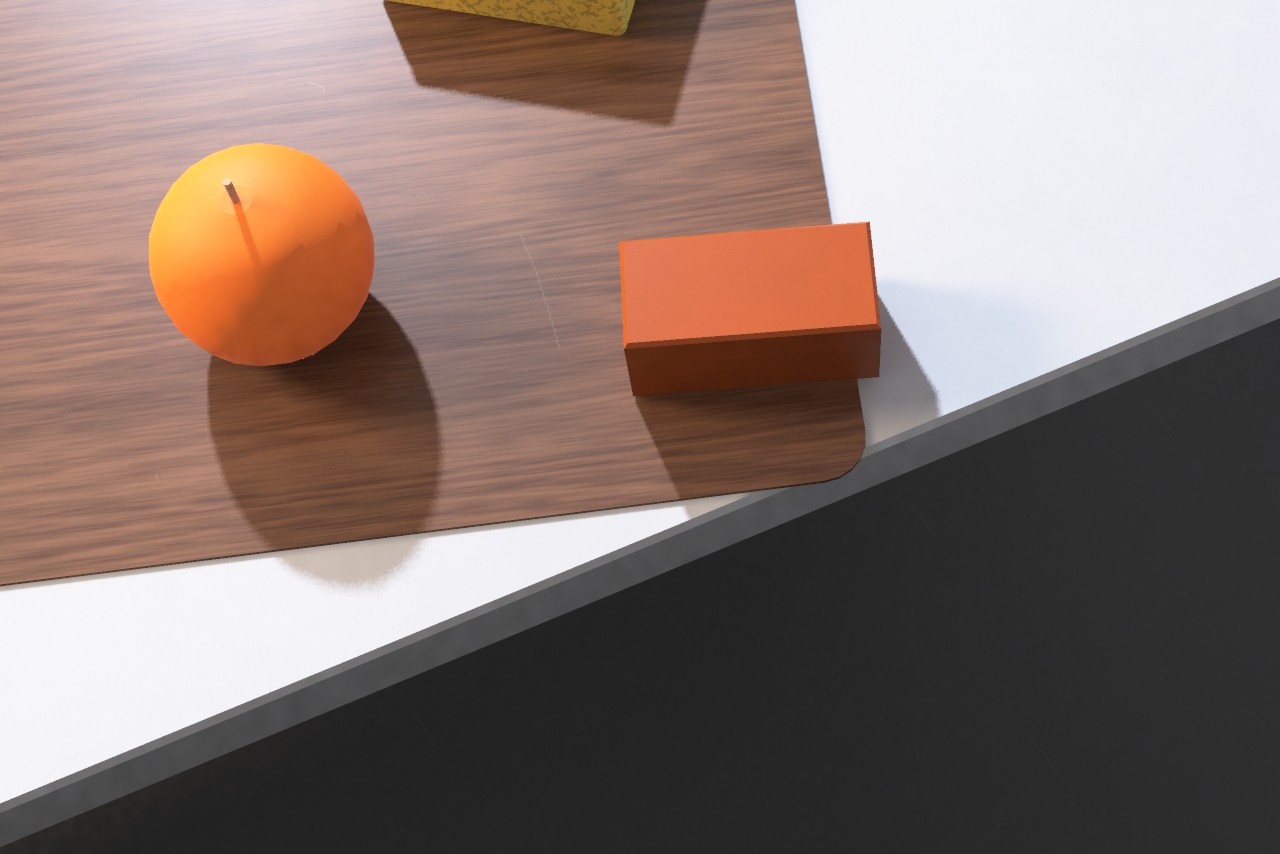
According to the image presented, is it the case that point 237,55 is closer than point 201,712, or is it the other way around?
point 201,712

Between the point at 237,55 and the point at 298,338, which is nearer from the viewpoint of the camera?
the point at 298,338

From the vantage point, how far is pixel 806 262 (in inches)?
24.04

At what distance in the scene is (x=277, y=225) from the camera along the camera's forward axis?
1.966 ft

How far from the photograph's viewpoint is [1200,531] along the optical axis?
1.442 metres

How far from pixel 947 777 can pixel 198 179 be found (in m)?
0.898

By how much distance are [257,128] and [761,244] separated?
0.188 m

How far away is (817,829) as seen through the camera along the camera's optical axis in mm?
1372

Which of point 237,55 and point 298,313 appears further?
point 237,55

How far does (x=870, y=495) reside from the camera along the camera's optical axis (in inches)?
58.11

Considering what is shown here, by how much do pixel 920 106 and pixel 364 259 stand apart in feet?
0.630

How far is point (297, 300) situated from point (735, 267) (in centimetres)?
13.1

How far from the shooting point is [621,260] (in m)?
0.617

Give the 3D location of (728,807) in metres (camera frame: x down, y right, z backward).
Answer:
(0.258, 0.060, -1.384)

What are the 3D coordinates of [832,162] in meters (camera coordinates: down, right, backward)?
(-0.086, 0.063, -0.666)

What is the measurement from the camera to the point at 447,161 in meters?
0.678

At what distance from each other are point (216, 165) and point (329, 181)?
0.034 m

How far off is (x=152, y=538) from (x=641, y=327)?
0.539 feet

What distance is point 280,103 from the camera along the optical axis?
2.276 feet

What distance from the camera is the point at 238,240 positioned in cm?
59.7

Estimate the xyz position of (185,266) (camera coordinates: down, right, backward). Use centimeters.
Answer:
(-4.7, -13.4, -60.2)
